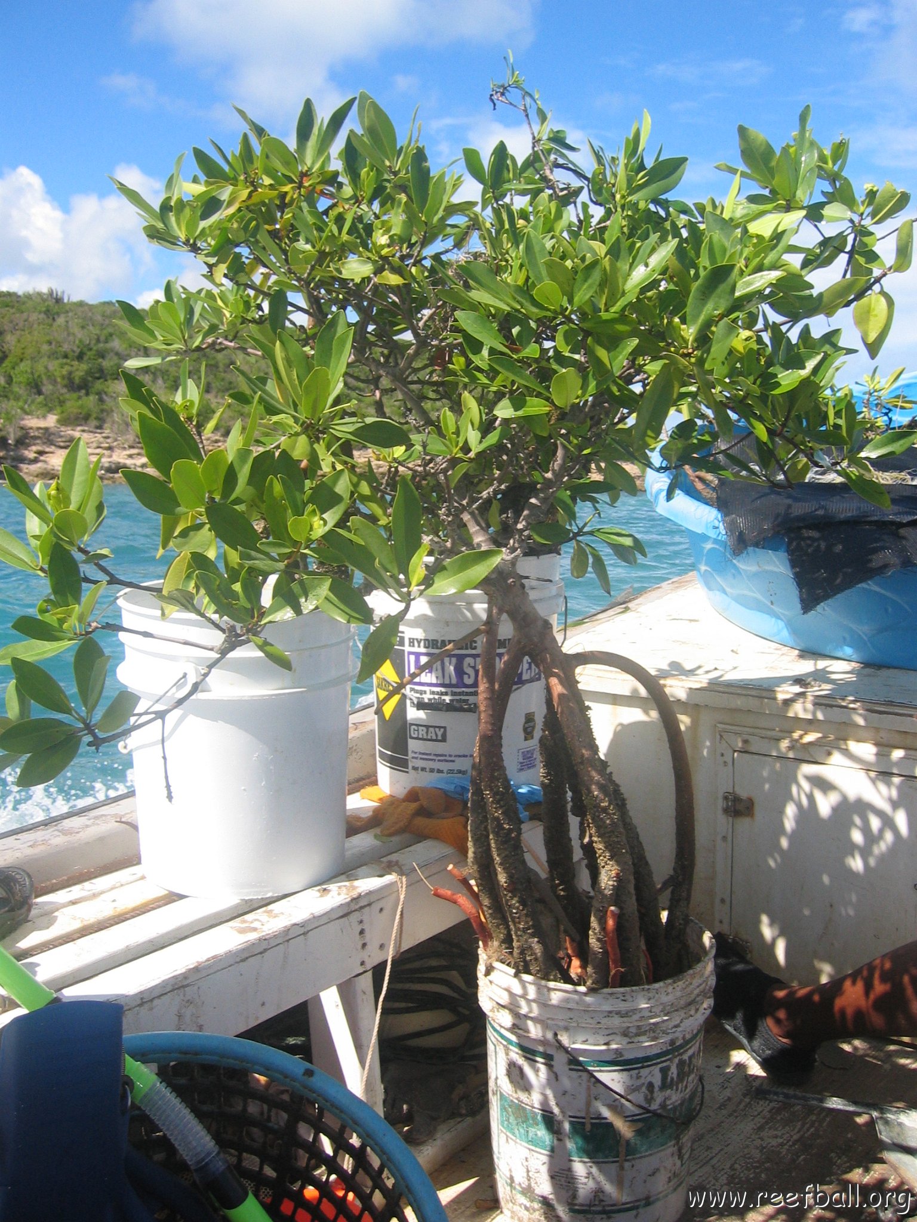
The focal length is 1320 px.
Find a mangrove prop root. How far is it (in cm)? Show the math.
Position in the image: (588, 786)
Edges: (519, 580), (640, 980)
Apparent span = sqrt((640 - 519)^2 + (980 - 580)^2) = 418 px
True span: about 50.6 cm
Depth = focal length * true span / apparent span = 1320 * 50.6 / 418 = 159.8 cm
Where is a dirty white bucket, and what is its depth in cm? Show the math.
Position in the image: (240, 754)
Edges: (215, 629), (257, 896)
Apparent span = sqrt((257 - 215)^2 + (896 - 629)^2) = 270 px
True span: about 33.2 cm
Depth = focal length * true span / apparent span = 1320 * 33.2 / 270 = 162.3 cm
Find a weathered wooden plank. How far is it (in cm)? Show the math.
Position in the image: (279, 950)
Edges: (0, 1020), (539, 851)
Apparent span = sqrt((539 - 0)^2 + (1020 - 851)^2) = 565 px
True span: about 68.0 cm
Depth = focal length * true span / apparent span = 1320 * 68.0 / 565 = 158.9 cm
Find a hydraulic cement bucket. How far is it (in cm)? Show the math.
Position in the image: (451, 688)
Edges: (395, 793), (532, 556)
Apparent span = sqrt((532 - 395)^2 + (793 - 556)^2) = 274 px
True span: about 40.7 cm
Depth = focal length * true span / apparent span = 1320 * 40.7 / 274 = 196.1 cm
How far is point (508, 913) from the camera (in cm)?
164.2
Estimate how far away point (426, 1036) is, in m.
1.963
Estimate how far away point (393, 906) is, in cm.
174.9
